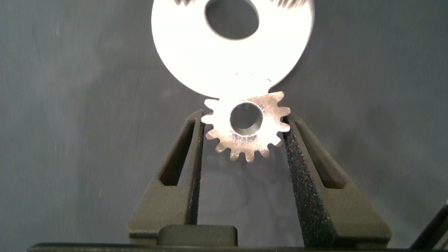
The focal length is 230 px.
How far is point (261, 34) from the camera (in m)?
0.20
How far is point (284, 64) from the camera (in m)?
0.20
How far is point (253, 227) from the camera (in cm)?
20.3
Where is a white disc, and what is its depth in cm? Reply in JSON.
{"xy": [206, 58], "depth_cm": 19.4}
